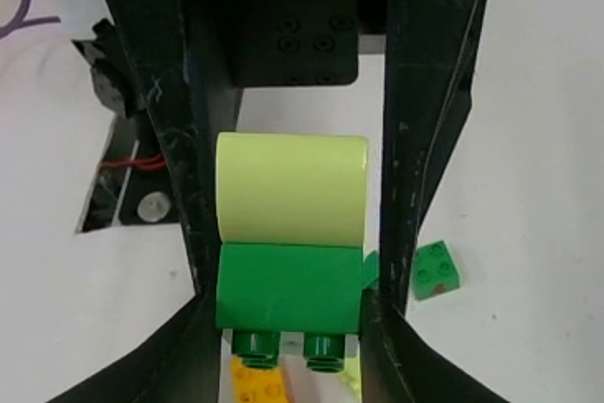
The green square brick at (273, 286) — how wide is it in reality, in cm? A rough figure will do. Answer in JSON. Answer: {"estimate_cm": 2}
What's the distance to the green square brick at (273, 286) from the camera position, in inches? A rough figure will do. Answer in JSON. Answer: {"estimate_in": 6}
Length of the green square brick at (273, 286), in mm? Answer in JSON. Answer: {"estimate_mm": 31}
